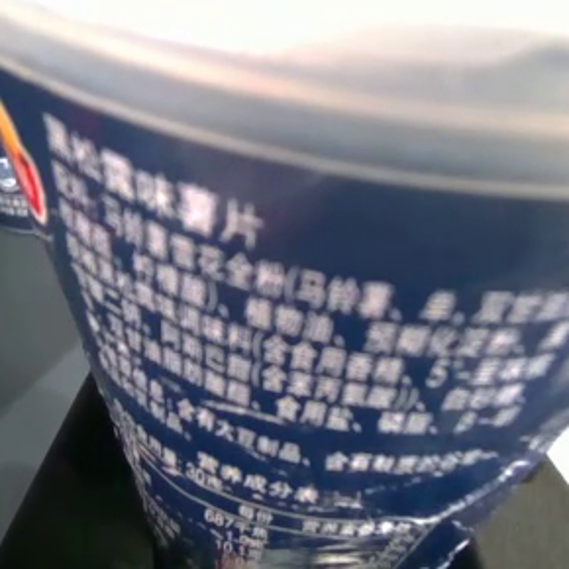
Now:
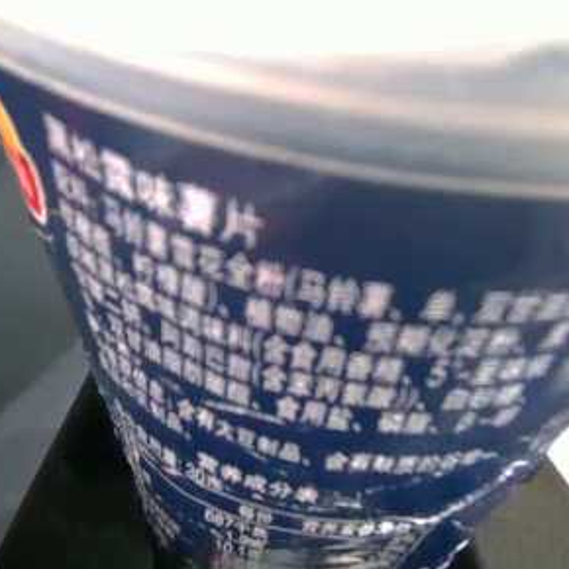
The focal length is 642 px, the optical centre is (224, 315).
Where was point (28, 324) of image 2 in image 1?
[27, 311]
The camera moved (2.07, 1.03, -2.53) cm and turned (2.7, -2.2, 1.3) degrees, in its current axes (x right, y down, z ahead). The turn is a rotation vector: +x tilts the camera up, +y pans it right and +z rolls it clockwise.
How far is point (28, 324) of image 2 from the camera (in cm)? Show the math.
Same point in image 1: (27, 311)
Lens distortion: small
With the camera's turn undone = (27, 311) rotated by (-2.7, 2.2, -1.3) degrees = (54, 345)
Parallax in x = 54 - 28 = 26 px
Pixels from centre = 54 - 224 = -170 px
Depth = (focal length * move right - pixels from centre * move ahead) / parallax = (642 * 2.07 - (-170) * (-2.53)) / 26 = (1328.94 - 430.1) / 26 = 898.84 / 26 = 34.6 cm
